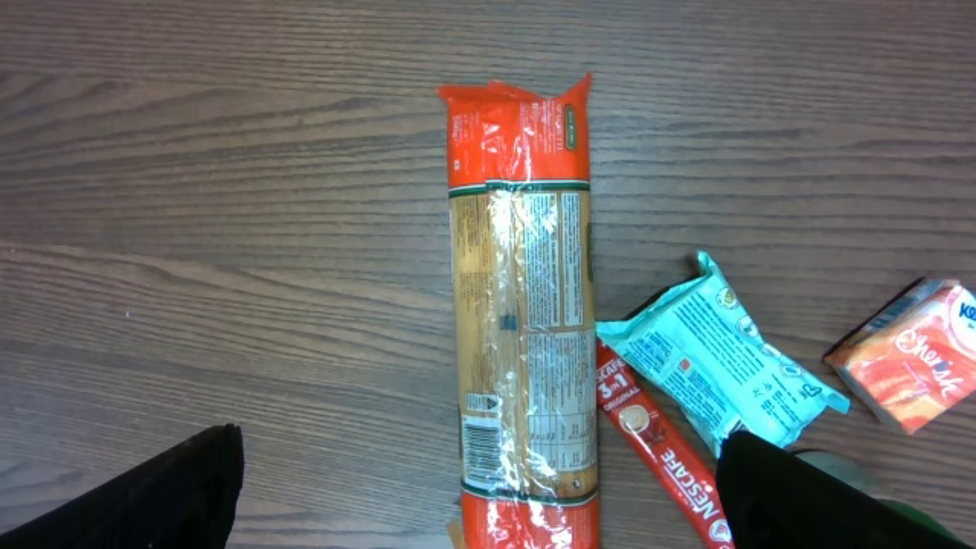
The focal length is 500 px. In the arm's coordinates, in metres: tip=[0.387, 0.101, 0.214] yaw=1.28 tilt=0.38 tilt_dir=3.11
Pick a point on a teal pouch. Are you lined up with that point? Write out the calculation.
Teal pouch: at (690, 342)
Going straight down, the gripper lands at: (519, 313)
Error right in the picture: about 0.095 m
Error up in the picture: about -0.015 m
Picture right, in the arm's axes = (cos(yaw), sin(yaw)) = (cos(1.28), sin(1.28)) = (0.287, 0.958)
Picture up, in the arm's axes = (-sin(yaw), cos(yaw)) = (-0.958, 0.287)
Move = error right * picture right + error up * picture up = 0.095 * (0.287, 0.958) + (-0.015) * (-0.958, 0.287) = (0.042, 0.087) m
New position = tip + move = (0.387, 0.101) + (0.042, 0.087) = (0.429, 0.188) m
Length of the move = sqrt(0.042^2 + 0.087^2) = 0.097 m
Lined up (within 0.02 m)? 0.097 >= 0.02, so no
